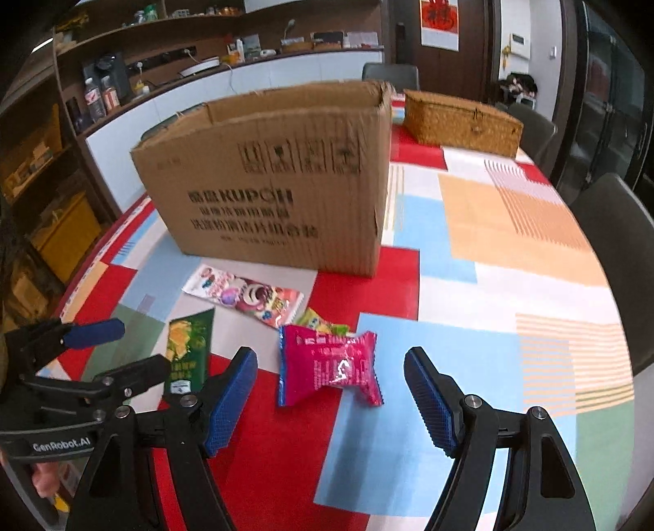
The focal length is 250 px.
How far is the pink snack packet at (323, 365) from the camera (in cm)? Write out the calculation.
True span ≈ 6.1 cm
Opposite edges: (281, 365), (373, 365)
Span in the image = 373 − 281 = 92 px
Depth = focal length × true span ÷ span in the image = 250 × 6.1 ÷ 92 = 16.6 cm
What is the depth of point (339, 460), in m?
0.138
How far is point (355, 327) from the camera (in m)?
0.200
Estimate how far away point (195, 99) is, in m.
0.925
